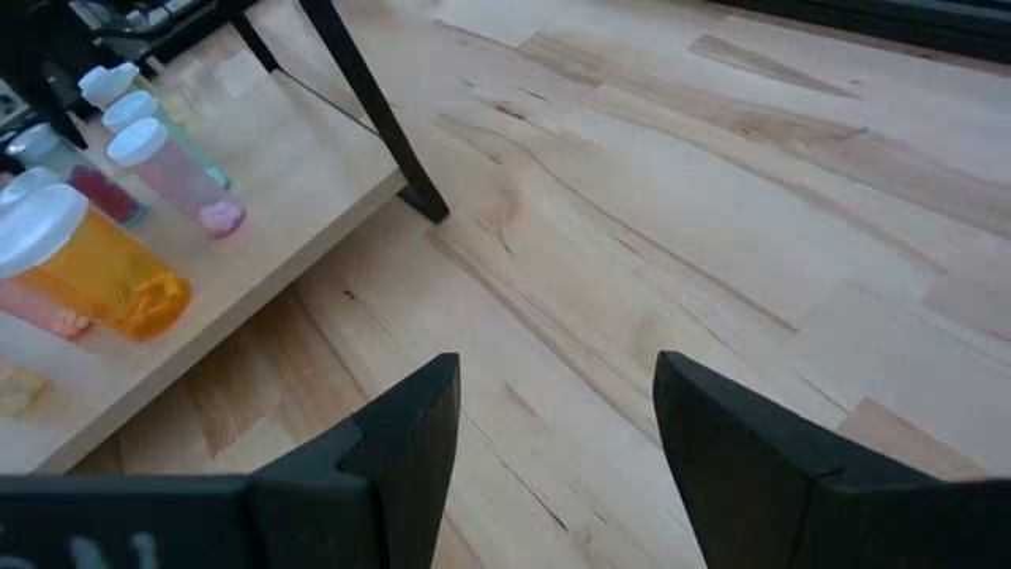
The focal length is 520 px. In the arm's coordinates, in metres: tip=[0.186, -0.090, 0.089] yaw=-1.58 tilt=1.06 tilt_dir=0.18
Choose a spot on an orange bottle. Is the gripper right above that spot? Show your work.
Orange bottle: pixel (87, 252)
Spot straight below the gripper: (628, 504)
Offset right in the picture ≈ -0.194 m
Offset up in the picture ≈ 0.089 m
Picture right, in the arm's axes = (cos(yaw), sin(yaw)) = (cos(-1.58), sin(-1.58)) = (-0.009, -1.000)
Picture up, in the arm's axes = (-sin(yaw), cos(yaw)) = (1.000, -0.009)
Move = offset right * picture right + offset up * picture up = -0.194 * (-0.009, -1.000) + 0.089 * (1.000, -0.009) = (0.091, 0.193) m
New position = tip + move = (0.186, -0.090) + (0.091, 0.193) = (0.277, 0.103) m
Distance to move = sqrt(0.091^2 + 0.193^2) = 0.213 m
Lined up (within 0.02 m)? 0.213 >= 0.02, so no
